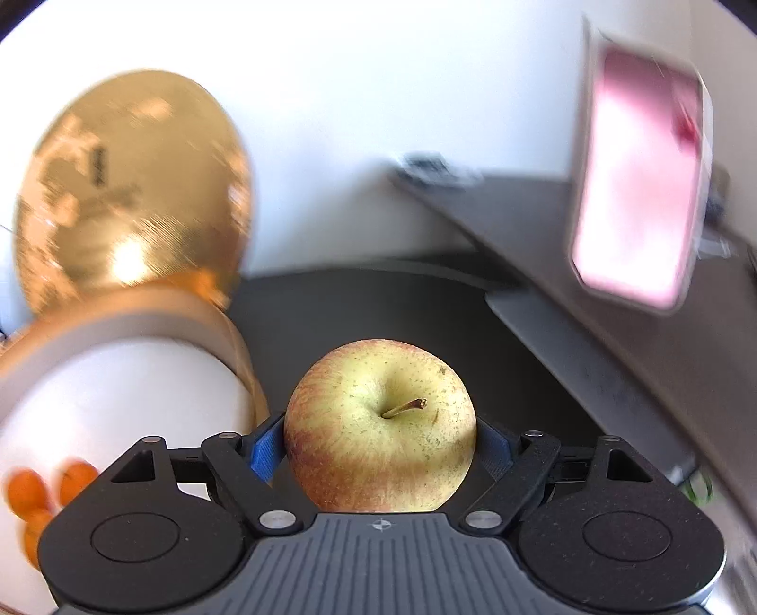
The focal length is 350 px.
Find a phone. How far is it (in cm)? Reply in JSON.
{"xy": [642, 184], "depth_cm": 14.7}
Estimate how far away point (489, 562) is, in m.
0.045
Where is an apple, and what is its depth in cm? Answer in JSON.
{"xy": [379, 421], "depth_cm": 11.0}
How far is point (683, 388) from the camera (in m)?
0.119
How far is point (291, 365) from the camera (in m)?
0.327
